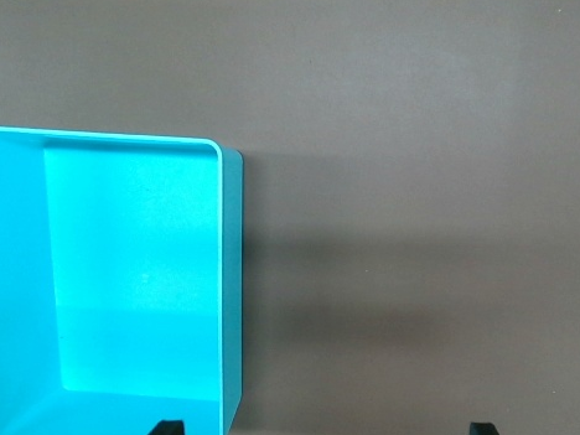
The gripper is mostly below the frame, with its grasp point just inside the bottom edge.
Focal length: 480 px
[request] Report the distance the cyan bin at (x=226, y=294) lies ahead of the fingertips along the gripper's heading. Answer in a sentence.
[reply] Only counting the approach direction, the cyan bin at (x=226, y=294) is forward of the fingertip plane by 30.5 cm.
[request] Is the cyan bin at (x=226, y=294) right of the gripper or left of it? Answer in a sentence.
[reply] Aligning the TCP with the cyan bin at (x=226, y=294) requires a shift to the left.
